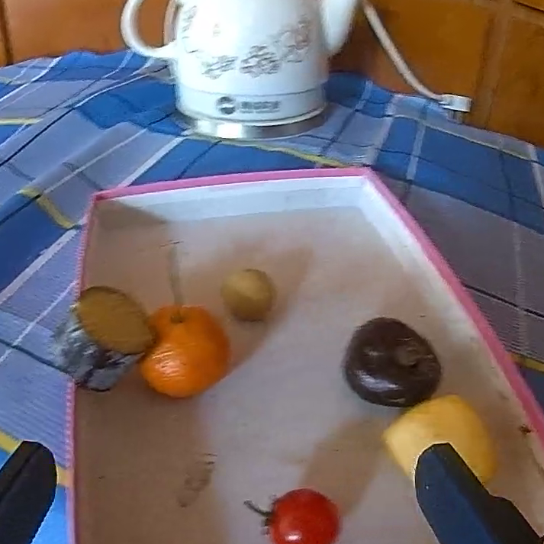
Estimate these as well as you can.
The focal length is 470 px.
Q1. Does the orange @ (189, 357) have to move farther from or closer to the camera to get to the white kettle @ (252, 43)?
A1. farther

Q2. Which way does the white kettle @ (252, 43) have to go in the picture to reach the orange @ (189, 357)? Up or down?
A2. down

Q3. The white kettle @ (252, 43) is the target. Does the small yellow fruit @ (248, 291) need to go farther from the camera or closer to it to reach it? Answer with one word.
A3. farther

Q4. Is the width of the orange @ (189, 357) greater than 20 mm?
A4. Yes.

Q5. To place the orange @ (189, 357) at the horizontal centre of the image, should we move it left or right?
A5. right

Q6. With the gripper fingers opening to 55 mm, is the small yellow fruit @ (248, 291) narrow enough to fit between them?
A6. Yes.

